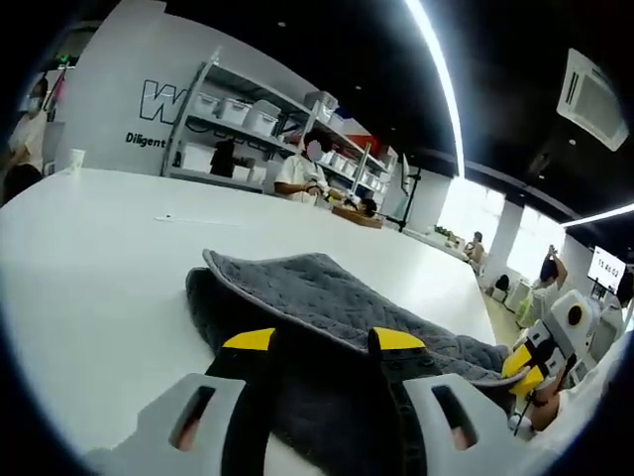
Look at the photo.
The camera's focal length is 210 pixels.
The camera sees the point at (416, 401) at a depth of 50mm.
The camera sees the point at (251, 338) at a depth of 94mm.
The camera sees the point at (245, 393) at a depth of 56mm.
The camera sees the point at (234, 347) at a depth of 84mm.
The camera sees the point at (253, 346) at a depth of 87mm.
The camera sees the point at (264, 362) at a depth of 77mm.
